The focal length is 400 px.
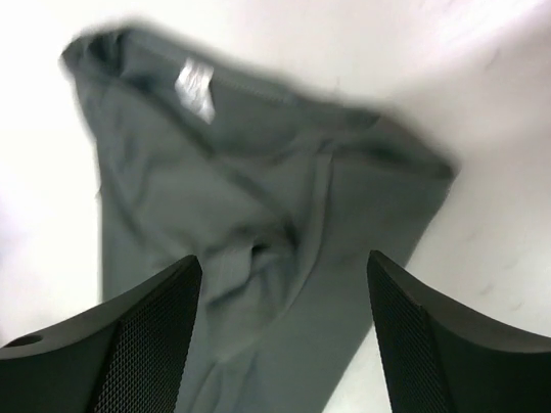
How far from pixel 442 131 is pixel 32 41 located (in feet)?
1.04

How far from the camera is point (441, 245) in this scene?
0.19 meters

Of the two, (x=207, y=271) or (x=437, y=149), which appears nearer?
(x=437, y=149)

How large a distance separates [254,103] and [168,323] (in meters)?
0.14

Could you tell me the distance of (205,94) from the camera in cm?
23.8

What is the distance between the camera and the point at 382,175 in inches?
7.12

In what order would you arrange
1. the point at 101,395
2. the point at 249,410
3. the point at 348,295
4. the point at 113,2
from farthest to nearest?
the point at 249,410 > the point at 113,2 > the point at 348,295 > the point at 101,395

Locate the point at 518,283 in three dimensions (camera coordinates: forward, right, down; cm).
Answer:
(17.8, 11.2, 3.6)

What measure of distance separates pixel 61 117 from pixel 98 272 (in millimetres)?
152

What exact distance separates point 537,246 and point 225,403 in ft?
0.93

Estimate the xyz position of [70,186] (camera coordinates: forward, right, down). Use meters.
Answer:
(0.371, -0.185, -0.018)

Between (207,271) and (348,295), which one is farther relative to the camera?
(207,271)

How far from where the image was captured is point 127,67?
0.26 meters

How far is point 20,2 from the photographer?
1.022 ft

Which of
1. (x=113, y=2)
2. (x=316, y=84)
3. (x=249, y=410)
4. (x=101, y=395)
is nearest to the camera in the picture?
(x=101, y=395)

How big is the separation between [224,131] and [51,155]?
0.21 metres

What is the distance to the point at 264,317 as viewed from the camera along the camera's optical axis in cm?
26.5

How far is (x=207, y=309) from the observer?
11.44 inches

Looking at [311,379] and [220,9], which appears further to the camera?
[311,379]

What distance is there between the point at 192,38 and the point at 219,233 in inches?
4.70

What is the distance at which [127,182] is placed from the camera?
0.942ft

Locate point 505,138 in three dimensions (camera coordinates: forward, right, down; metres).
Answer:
(0.161, 0.095, -0.028)

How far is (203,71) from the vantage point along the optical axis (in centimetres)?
23.2
